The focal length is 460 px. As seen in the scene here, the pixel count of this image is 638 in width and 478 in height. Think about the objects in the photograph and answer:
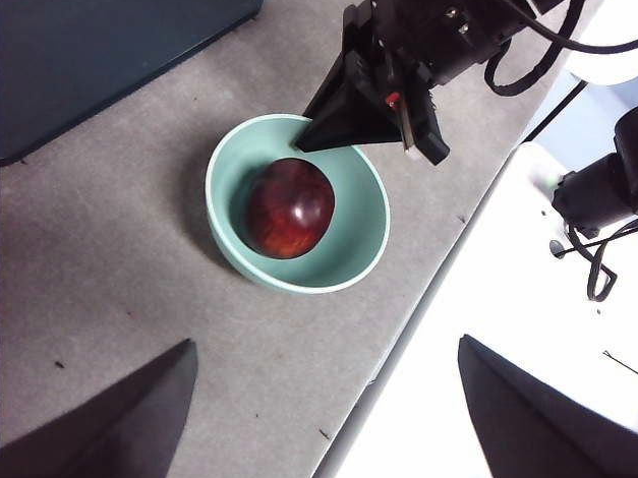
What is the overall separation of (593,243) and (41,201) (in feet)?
1.52

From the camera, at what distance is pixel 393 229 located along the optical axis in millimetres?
373

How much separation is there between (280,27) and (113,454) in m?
0.38

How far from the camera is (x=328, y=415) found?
29.9 centimetres

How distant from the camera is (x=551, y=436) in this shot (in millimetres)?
78

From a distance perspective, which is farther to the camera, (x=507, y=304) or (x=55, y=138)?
(x=507, y=304)

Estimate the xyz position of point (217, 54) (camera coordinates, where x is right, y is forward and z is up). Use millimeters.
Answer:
(-79, 362, 143)

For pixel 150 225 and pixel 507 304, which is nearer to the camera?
pixel 150 225

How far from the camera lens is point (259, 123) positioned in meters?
0.29

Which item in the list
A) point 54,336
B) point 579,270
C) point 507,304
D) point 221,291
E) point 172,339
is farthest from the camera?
point 579,270

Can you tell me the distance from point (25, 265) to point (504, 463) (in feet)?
0.86

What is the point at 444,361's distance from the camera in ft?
1.14

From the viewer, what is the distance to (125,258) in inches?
11.11

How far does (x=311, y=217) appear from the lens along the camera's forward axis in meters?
0.29

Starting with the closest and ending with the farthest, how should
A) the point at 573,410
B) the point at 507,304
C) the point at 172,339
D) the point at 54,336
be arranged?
the point at 573,410 → the point at 54,336 → the point at 172,339 → the point at 507,304

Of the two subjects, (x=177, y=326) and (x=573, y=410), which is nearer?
(x=573, y=410)

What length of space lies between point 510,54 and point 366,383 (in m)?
0.42

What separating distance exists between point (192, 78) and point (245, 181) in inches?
3.63

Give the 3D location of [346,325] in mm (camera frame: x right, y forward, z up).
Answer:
(19, 327, -62)

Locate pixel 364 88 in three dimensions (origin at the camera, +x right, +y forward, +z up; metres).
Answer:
(0.026, 0.266, 0.087)

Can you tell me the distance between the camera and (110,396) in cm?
9.2

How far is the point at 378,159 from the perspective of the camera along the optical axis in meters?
0.39

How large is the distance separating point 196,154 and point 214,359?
0.14 m
